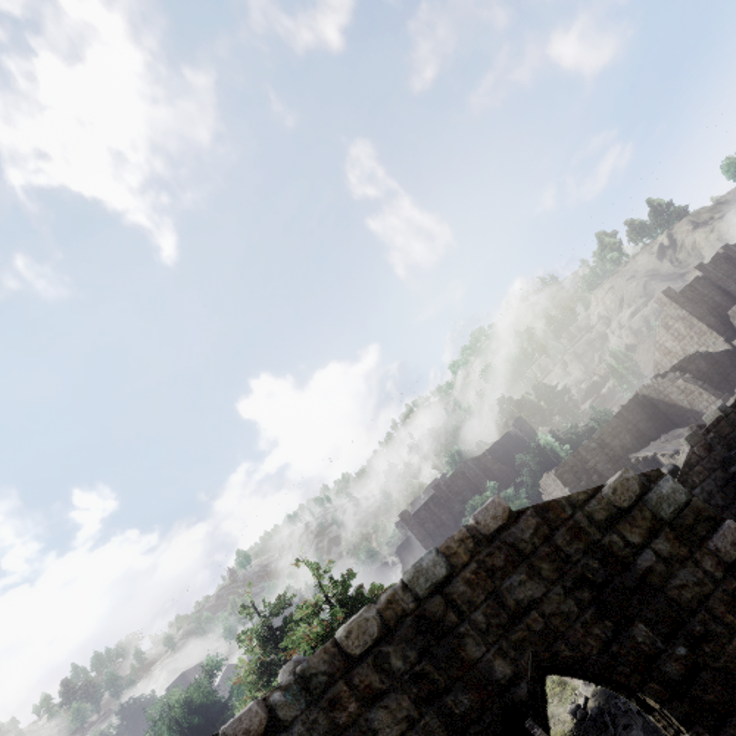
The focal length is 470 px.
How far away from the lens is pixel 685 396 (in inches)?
1241

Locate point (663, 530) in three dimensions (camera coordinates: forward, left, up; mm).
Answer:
(6573, -4317, -2374)

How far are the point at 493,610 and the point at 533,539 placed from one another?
3.67 feet

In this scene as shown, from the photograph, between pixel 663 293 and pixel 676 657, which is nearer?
pixel 676 657

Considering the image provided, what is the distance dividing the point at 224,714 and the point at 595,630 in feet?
119

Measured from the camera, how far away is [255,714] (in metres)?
6.07

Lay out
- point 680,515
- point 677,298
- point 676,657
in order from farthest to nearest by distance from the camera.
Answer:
point 677,298, point 680,515, point 676,657

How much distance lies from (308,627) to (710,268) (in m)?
46.1

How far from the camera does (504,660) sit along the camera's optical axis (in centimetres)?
608

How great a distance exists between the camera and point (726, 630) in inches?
234

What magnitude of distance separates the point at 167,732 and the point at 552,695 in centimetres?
2379

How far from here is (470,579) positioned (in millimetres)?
6555

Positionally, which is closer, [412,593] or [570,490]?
[412,593]

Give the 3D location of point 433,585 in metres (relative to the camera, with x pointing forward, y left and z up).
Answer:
(6.53, -0.94, -3.02)

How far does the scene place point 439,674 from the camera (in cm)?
609

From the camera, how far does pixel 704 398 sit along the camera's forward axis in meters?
30.2

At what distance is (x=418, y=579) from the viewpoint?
6577mm

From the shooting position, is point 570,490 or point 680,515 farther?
point 570,490

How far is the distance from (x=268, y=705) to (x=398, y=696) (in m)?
1.65

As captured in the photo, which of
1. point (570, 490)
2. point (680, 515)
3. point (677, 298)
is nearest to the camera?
point (680, 515)

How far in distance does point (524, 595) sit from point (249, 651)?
18.2m

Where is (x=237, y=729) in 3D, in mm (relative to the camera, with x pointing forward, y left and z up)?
(6023, 1579, -4469)

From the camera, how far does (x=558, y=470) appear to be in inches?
1284
